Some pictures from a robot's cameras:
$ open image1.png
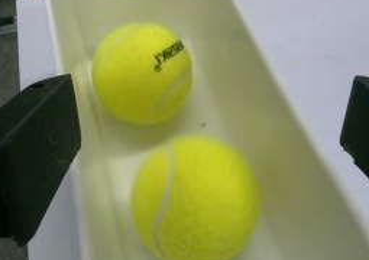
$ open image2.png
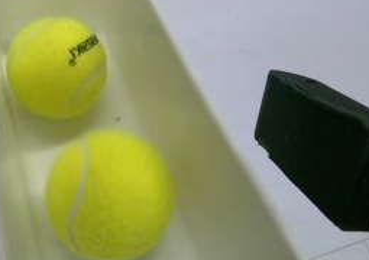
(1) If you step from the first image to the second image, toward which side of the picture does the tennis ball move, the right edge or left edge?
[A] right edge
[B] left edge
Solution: [B]
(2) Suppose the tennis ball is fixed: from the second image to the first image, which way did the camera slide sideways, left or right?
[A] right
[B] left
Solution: [B]
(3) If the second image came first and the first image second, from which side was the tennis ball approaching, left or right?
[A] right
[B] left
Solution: [B]
